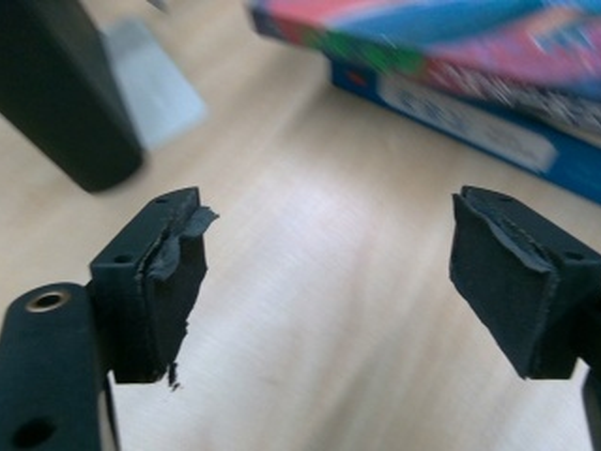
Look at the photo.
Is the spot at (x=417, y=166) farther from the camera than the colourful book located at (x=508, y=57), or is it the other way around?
Probably the spot at (x=417, y=166).

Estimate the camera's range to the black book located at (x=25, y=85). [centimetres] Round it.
About 16 cm.

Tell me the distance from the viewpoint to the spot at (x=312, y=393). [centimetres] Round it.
The spot at (x=312, y=393) sits about 15 cm away.

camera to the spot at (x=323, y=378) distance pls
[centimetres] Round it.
The camera is 16 cm from the spot at (x=323, y=378).

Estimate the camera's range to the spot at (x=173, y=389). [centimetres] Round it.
16 cm.

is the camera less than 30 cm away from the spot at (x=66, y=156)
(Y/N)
Y

